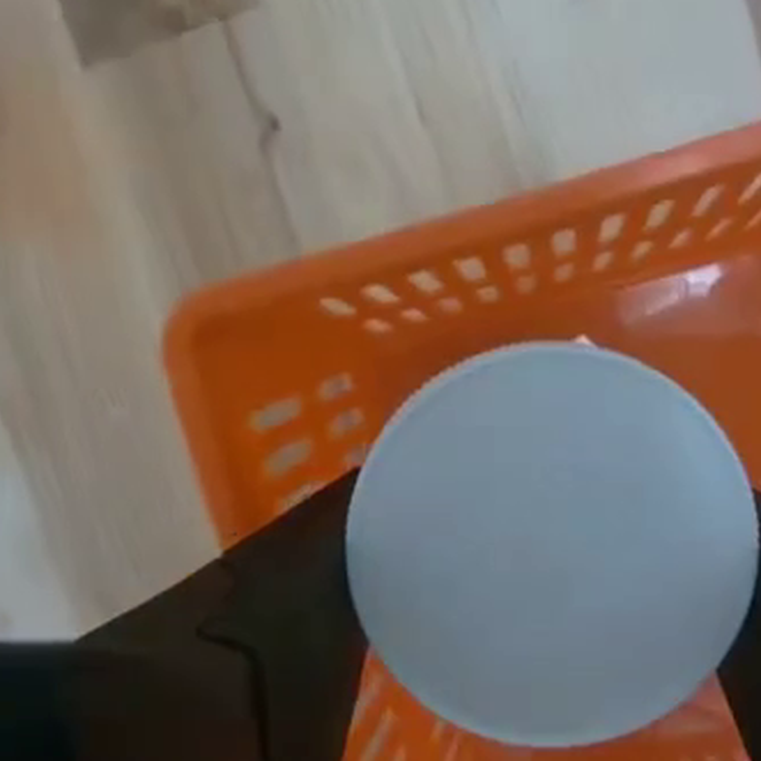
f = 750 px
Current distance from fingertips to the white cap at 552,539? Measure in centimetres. 2.9
